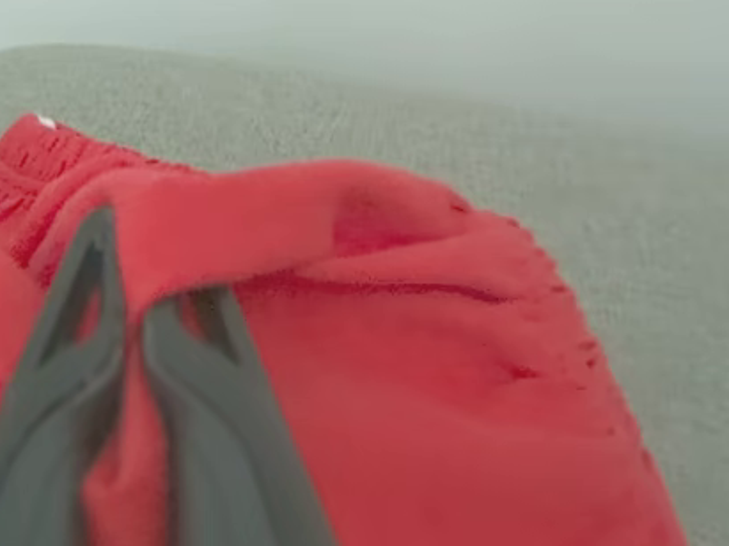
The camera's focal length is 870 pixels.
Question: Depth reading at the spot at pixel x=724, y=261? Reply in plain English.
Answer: It's 12.2 inches away.

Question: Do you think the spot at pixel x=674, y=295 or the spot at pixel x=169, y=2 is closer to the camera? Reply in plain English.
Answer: The spot at pixel x=674, y=295 is in front.

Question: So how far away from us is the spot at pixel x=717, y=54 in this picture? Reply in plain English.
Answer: 17.9 inches or so.

